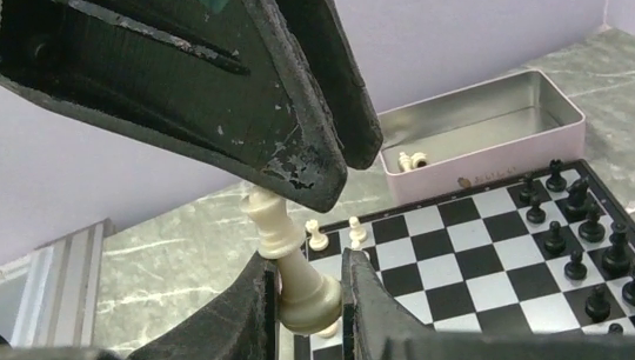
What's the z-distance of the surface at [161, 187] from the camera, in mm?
636
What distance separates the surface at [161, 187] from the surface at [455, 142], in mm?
356
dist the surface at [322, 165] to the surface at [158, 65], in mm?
43
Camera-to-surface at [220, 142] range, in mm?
120
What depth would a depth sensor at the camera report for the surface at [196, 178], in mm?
639
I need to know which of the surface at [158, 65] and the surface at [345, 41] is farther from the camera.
surface at [345, 41]
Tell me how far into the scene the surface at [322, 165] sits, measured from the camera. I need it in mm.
115
